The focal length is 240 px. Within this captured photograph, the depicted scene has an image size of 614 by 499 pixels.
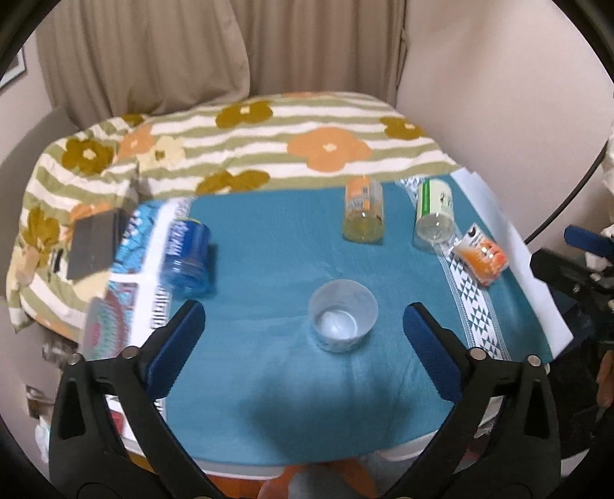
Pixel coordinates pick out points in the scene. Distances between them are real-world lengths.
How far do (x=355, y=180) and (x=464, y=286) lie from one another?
236 millimetres

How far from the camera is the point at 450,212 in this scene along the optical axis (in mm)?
305

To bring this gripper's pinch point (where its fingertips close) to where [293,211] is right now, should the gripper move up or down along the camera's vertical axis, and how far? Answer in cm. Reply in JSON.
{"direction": "up", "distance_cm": 7.8}

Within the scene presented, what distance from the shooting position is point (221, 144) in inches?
32.02

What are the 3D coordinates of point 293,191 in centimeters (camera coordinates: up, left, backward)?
(8.4, 2.1, -41.6)

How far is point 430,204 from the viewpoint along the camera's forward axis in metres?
0.316

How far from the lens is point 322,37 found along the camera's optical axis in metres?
0.941

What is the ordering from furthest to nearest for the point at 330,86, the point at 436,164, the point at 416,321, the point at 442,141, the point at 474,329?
the point at 330,86
the point at 442,141
the point at 436,164
the point at 474,329
the point at 416,321

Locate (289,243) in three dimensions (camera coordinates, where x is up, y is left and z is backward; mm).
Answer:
(-8, 24, -352)

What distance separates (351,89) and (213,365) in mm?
1460

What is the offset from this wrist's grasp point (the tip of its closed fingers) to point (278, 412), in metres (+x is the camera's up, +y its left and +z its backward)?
(-0.158, 0.029, -0.078)

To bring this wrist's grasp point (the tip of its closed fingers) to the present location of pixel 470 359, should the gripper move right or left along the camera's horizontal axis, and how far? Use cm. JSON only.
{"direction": "right", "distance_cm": 6.0}

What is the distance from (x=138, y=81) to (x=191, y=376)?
153.2cm

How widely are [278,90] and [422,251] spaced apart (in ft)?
4.137

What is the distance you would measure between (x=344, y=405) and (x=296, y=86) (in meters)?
1.430

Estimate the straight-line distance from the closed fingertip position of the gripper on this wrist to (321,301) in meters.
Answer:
0.115

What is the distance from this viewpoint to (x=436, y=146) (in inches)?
30.80

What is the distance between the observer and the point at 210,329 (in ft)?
0.878

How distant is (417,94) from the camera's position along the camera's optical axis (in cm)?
97.8

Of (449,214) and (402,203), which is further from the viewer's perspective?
(402,203)

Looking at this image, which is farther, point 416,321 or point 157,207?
point 157,207

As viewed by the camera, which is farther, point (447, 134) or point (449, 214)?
point (447, 134)

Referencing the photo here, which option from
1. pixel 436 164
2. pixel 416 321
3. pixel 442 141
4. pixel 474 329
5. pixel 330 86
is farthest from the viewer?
pixel 330 86

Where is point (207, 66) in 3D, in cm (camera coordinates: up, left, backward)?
(88.8, 50.7, -90.8)

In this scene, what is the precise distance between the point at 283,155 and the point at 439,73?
860mm

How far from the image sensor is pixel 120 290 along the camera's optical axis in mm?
286

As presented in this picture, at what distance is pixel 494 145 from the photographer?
0.621 m
